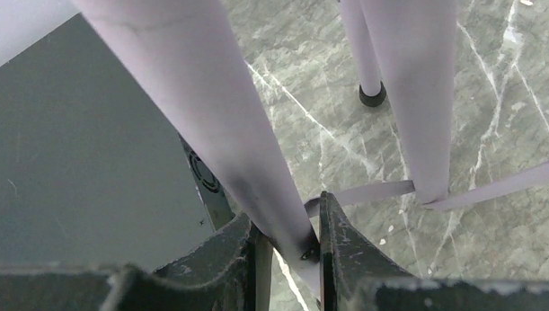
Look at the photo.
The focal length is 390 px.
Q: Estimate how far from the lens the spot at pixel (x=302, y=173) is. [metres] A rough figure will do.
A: About 0.30 m.
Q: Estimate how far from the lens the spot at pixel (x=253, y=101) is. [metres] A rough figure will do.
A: Estimated at 0.07 m.
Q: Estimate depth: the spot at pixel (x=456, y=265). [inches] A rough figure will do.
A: It's about 9 in away.
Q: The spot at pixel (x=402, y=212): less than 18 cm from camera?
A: no
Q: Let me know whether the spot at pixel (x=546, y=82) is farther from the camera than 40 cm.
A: no
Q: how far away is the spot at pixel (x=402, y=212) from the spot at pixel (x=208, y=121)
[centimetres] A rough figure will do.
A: Roughly 22 cm in a straight line.
